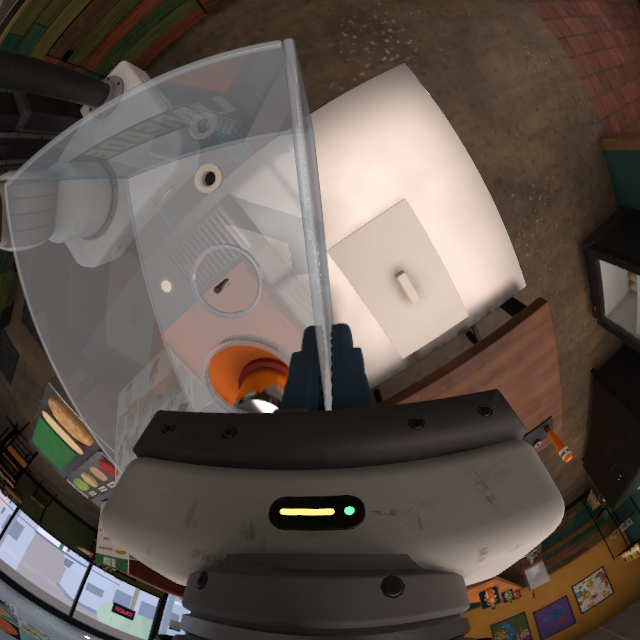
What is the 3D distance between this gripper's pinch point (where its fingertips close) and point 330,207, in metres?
0.402

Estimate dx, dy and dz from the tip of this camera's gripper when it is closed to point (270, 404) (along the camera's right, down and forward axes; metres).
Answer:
(-0.068, 0.097, 0.178)

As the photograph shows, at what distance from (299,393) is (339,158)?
19.14 inches

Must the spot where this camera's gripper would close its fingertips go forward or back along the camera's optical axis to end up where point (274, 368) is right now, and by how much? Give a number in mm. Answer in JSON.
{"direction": "forward", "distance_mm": 239}

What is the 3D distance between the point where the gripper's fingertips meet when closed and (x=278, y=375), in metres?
0.247

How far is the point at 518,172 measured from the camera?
3.382 ft

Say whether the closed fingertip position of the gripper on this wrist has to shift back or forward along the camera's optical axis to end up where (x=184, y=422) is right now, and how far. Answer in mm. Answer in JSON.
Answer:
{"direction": "back", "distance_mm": 90}

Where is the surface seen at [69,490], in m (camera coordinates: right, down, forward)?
(-4.302, 2.928, 2.720)

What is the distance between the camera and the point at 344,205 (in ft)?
1.624

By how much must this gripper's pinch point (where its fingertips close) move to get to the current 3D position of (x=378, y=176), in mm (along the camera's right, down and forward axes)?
(106, -283, 307)

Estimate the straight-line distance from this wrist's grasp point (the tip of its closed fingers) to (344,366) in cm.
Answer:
4.8

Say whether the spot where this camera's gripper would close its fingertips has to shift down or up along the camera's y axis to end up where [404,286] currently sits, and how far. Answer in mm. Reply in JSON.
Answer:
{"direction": "up", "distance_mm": 77}

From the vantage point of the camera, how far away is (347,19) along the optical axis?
753 mm

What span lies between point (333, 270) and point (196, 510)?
523 mm

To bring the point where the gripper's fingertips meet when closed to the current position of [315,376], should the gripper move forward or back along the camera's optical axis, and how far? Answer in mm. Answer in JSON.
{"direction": "back", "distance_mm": 50}

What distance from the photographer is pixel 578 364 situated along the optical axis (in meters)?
1.503

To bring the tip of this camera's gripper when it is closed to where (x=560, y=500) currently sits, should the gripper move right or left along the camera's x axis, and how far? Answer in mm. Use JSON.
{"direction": "right", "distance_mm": 46}

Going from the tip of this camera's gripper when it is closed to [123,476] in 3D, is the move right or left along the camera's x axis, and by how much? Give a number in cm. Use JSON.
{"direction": "left", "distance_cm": 5.7}

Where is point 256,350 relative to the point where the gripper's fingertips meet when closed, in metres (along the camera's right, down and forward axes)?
(-0.099, 0.034, 0.241)

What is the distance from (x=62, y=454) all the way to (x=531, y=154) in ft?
8.274
